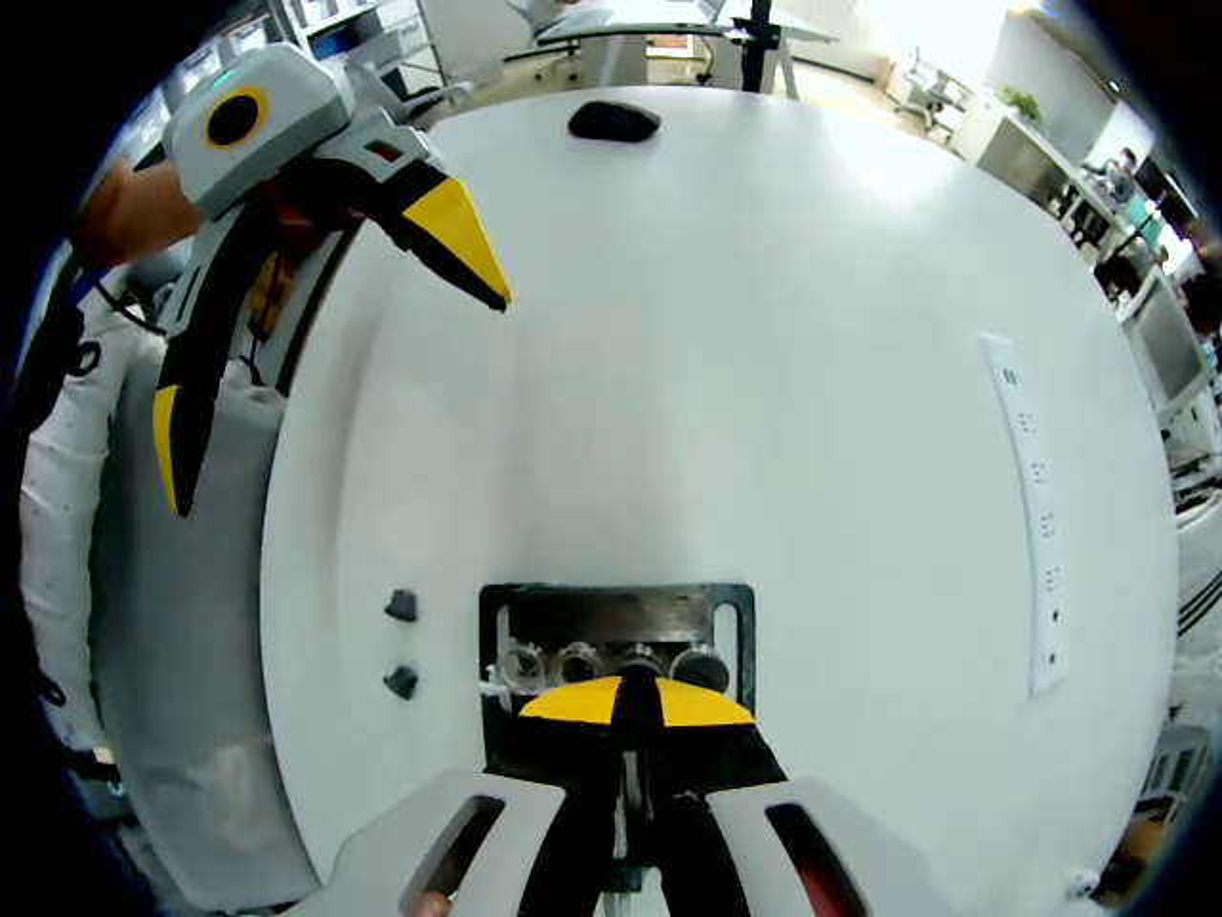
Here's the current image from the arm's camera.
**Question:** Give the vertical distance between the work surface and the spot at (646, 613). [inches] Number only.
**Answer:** 1.7

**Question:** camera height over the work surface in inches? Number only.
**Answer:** 8.0

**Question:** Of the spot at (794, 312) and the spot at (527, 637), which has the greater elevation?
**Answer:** spot at (527, 637)

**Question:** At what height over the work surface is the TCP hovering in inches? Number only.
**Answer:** 2.6

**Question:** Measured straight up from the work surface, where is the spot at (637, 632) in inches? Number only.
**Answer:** 1.8

